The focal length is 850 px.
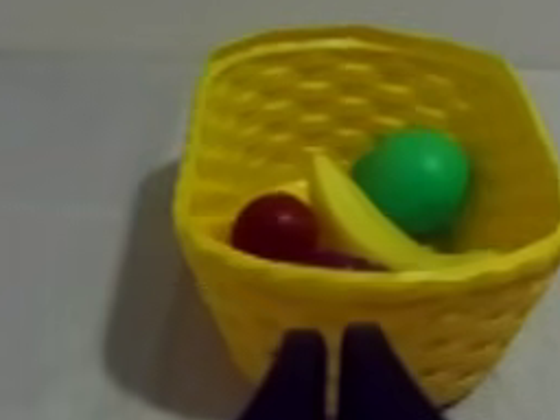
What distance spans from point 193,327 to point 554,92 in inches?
14.86

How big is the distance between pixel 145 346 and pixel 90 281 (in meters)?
0.069

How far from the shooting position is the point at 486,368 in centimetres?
40.3

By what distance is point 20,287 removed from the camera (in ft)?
1.648

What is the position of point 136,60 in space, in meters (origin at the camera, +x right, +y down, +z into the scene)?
(-0.128, -0.132, 0.739)

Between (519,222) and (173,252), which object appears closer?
(519,222)

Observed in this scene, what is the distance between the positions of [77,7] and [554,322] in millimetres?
485

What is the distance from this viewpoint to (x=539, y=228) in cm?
40.8

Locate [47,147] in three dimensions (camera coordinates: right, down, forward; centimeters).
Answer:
(-17.8, -4.6, 62.8)

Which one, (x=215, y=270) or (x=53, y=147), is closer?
(x=215, y=270)

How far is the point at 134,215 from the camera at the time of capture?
557mm

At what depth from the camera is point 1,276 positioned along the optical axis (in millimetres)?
511

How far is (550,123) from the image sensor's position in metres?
0.636

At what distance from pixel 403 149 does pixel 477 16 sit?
0.828 ft

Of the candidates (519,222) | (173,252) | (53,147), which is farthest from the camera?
(53,147)

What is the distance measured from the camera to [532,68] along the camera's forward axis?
2.340 ft

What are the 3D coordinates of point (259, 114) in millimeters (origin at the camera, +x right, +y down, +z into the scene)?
(-13, -60, 532)

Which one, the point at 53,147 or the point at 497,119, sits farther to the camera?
the point at 53,147

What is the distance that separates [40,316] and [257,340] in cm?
16.4

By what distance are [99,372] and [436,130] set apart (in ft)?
0.849

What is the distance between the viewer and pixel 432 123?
21.17 inches

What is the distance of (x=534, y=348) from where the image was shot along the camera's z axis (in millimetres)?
448

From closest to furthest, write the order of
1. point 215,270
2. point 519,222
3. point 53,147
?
point 215,270, point 519,222, point 53,147
